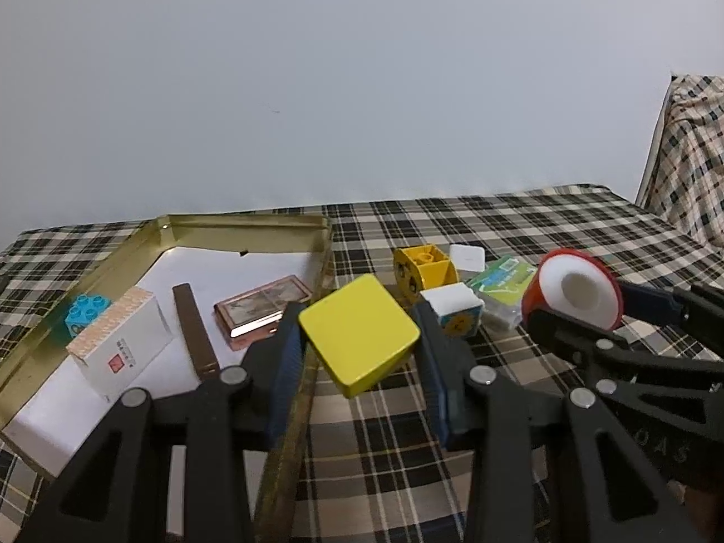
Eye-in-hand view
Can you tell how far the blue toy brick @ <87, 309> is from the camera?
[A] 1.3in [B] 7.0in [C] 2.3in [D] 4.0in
B
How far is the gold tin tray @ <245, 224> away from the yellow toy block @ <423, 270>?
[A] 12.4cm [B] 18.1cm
B
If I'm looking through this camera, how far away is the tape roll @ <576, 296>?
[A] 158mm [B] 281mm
A
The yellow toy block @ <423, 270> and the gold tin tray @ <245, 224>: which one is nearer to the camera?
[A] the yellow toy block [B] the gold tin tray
A
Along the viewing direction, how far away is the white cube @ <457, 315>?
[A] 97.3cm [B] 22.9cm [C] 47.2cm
B
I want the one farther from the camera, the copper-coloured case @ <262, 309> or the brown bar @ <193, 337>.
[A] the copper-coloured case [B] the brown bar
A
